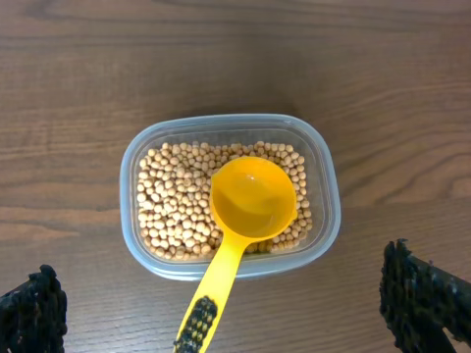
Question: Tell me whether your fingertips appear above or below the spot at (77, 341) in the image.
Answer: Above.

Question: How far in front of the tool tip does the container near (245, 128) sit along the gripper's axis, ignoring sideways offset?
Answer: 7.0 inches.

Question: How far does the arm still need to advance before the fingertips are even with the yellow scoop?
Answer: 5.8 inches.

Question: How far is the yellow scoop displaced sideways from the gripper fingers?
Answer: Right by 1.3 inches.

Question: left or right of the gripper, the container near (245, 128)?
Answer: Right.

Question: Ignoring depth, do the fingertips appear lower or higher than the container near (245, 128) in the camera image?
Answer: Lower.

